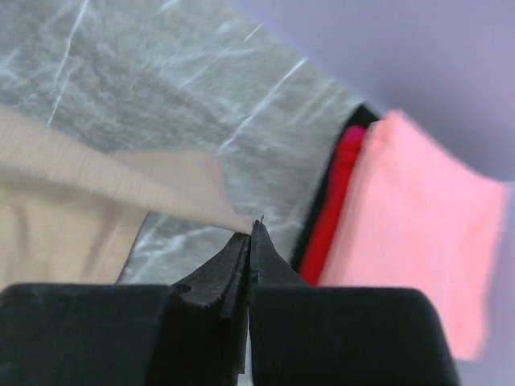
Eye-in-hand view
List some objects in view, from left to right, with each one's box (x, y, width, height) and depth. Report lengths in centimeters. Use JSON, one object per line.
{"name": "black cloth", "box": [290, 105, 88, 167], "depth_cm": 41.2}
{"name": "red cloth", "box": [299, 126, 66, 159], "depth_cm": 37.6}
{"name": "pink cloth", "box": [320, 112, 189, 248], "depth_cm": 33.5}

